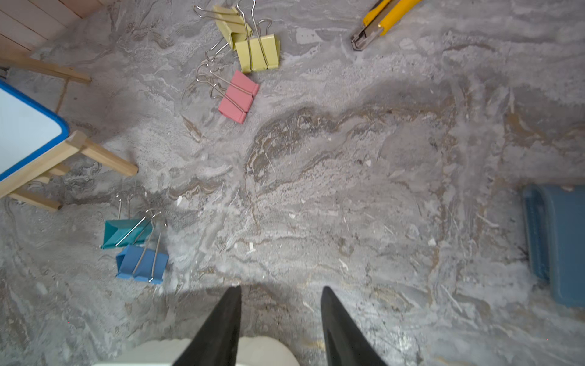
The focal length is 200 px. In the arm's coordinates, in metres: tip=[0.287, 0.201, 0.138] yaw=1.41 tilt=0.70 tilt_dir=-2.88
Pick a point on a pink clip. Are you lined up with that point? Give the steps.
Pink clip: at (242, 98)
Spot straight below the gripper: (322, 253)
Gap right in the image ≈ -0.089 m
Gap up in the image ≈ 0.168 m
Image right, in the arm's axes = (cos(yaw), sin(yaw)) = (cos(1.41), sin(1.41)) = (0.160, 0.987)
Image up, in the arm's axes = (-sin(yaw), cos(yaw)) = (-0.987, 0.160)
Move = gap right × image right + gap up × image up = -0.089 × (0.160, 0.987) + 0.168 × (-0.987, 0.160) = (-0.180, -0.061) m
Target = tip + move = (0.287, 0.201) + (-0.180, -0.061) = (0.107, 0.140) m
Distance to move = √((-0.180)² + (-0.061)²) = 0.190 m
Lined up (within 0.02 m)? 0.190 ≥ 0.02, so no
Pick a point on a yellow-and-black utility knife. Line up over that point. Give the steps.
Yellow-and-black utility knife: at (374, 28)
Spot straight below the gripper: (322, 253)
Gap right in the image ≈ 0.063 m
Gap up in the image ≈ 0.214 m
Image right, in the arm's axes = (cos(yaw), sin(yaw)) = (cos(1.41), sin(1.41)) = (0.160, 0.987)
Image up, in the arm's axes = (-sin(yaw), cos(yaw)) = (-0.987, 0.160)
Move = gap right × image right + gap up × image up = 0.063 × (0.160, 0.987) + 0.214 × (-0.987, 0.160) = (-0.201, 0.096) m
Target = tip + move = (0.287, 0.201) + (-0.201, 0.096) = (0.086, 0.297) m
Distance to move = √((-0.201)² + 0.096²) = 0.223 m
Lined up to begin with (within 0.02 m)? 0.223 ≥ 0.02, so no
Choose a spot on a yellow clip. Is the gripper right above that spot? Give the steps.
Yellow clip: at (271, 43)
Spot straight below the gripper: (322, 253)
Gap right in the image ≈ -0.049 m
Gap up in the image ≈ 0.222 m
Image right, in the arm's axes = (cos(yaw), sin(yaw)) = (cos(1.41), sin(1.41)) = (0.160, 0.987)
Image up, in the arm's axes = (-sin(yaw), cos(yaw)) = (-0.987, 0.160)
Move = gap right × image right + gap up × image up = -0.049 × (0.160, 0.987) + 0.222 × (-0.987, 0.160) = (-0.227, -0.013) m
Target = tip + move = (0.287, 0.201) + (-0.227, -0.013) = (0.060, 0.188) m
Distance to move = √((-0.227)² + (-0.013)²) = 0.227 m
Lined up (within 0.02 m)? 0.227 ≥ 0.02, so no
